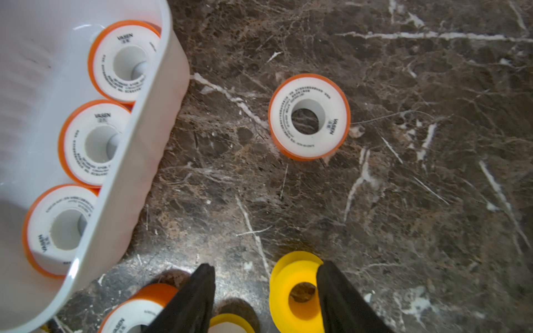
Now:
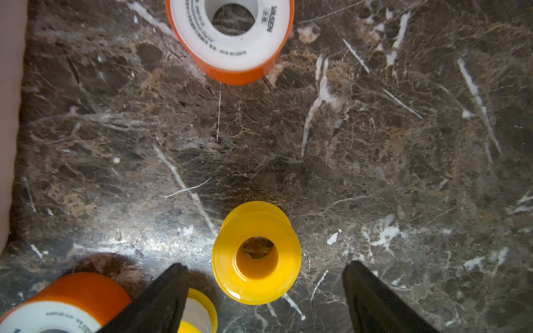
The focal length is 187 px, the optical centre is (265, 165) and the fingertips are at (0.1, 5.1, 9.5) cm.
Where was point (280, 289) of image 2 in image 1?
out of view
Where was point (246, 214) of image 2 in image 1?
[296, 261]
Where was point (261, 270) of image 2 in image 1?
[303, 314]
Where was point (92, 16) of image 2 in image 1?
[214, 108]
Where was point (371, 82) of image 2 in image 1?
[404, 171]
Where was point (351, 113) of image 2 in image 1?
[387, 192]
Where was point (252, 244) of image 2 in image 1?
[296, 289]
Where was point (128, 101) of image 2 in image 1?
[224, 162]
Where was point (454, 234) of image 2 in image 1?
[488, 320]
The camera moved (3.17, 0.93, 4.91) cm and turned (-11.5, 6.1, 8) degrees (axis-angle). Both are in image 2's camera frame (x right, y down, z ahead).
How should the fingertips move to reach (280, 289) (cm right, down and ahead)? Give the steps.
Same point in image 1: out of view, so can't triangulate
Depth ≈ 12.3 cm
Right of the camera ≈ 1.0 cm
Down from the camera ≈ 7.6 cm
From the fingertips = (right, down, depth) - fingertips = (1.0, 7.6, 12.3) - (0.1, 5.1, 9.5) = (0.9, 2.5, 2.8) cm
Would the fingertips close on that exact spot? no
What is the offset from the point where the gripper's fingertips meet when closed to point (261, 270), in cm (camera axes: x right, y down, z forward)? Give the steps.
Same point in image 1: (303, 314)
Lens distortion: small
Corrected for the turn = (303, 314) rotated by (11.5, -6.1, -8) degrees = (294, 254)
Shift in x = 294 - 261 = 33 px
Pixels from centre = 294 - 265 = 29 px
Depth = (focal length × move right - pixels from centre × move ahead) / shift = (187 × 3.17 - 29 × 4.91) / 33 = (592.79 - 142.39) / 33 = 450.4 / 33 = 13.6 cm
Right of the camera ≈ -0.3 cm
Down from the camera ≈ 7.1 cm
From the fingertips = (right, down, depth) - fingertips = (-0.3, 7.1, 13.6) - (0.1, 5.1, 9.5) = (-0.4, 2.0, 4.1) cm
Would the fingertips close on that exact spot? no
